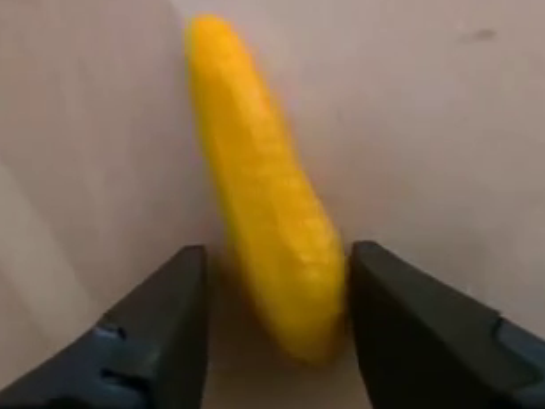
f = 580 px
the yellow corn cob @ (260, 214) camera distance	98 millimetres
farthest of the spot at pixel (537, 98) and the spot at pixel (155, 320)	the spot at pixel (537, 98)
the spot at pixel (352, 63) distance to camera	112 millimetres
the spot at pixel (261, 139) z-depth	99 millimetres
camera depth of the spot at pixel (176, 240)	113 millimetres
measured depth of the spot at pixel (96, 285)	114 millimetres
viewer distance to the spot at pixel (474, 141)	110 millimetres
